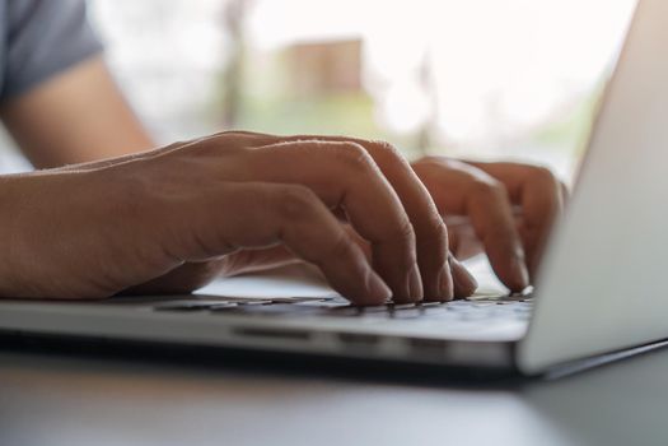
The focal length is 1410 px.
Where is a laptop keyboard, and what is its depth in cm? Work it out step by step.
Position in the image: (360, 312)
Opposite edges: (154, 307), (531, 310)
Apparent size = √((531 - 154)² + (310 - 307)²) = 377 px
Physical size ≈ 12.5 cm
Depth = focal length × physical size / apparent size = 1410 × 12.5 / 377 = 46.8 cm
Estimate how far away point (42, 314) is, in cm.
44.7
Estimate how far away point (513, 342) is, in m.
0.390
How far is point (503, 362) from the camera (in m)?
0.394
